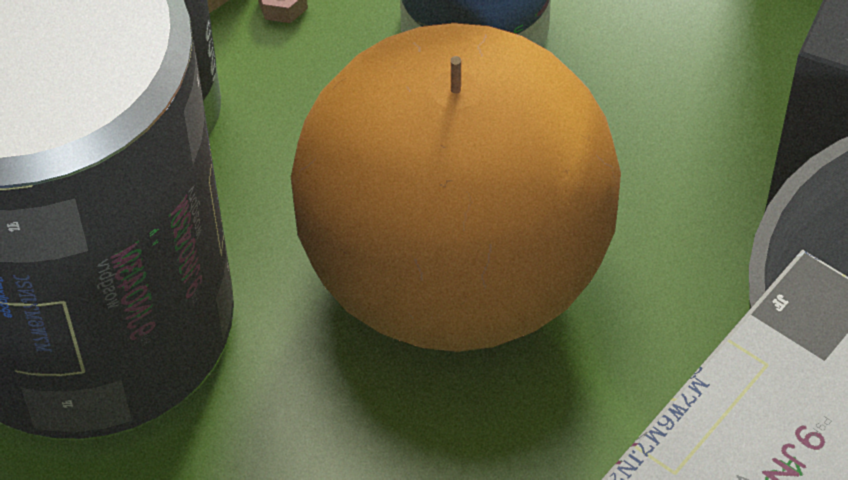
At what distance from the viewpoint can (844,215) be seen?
420 mm

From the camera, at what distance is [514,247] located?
45.0cm

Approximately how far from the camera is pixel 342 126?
45.9 cm

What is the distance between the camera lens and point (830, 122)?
45.4 cm

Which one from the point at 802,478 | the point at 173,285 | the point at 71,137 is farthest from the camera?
the point at 173,285

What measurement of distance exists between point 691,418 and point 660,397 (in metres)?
0.200

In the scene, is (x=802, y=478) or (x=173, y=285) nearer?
(x=802, y=478)

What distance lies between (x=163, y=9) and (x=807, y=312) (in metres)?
0.175

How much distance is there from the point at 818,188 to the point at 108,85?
14.7cm

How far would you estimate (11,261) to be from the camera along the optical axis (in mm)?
421

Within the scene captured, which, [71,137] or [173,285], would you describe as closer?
[71,137]

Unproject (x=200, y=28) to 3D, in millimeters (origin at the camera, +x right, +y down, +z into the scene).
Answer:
(-58, -55, 512)

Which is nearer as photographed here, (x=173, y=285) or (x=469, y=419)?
(x=173, y=285)

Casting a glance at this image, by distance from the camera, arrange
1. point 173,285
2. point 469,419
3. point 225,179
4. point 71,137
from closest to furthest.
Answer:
1. point 71,137
2. point 173,285
3. point 469,419
4. point 225,179

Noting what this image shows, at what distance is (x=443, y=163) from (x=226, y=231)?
9.7 cm

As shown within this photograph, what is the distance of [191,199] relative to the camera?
0.442 m

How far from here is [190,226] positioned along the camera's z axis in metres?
0.447

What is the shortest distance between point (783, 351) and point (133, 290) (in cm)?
18.5

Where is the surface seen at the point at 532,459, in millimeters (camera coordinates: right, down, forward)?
(26, 53, 483)

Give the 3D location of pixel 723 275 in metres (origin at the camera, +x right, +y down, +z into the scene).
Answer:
(0.077, 0.009, 0.514)

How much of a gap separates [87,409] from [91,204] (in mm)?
77

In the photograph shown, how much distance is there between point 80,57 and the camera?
414 mm

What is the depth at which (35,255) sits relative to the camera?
42.0 centimetres
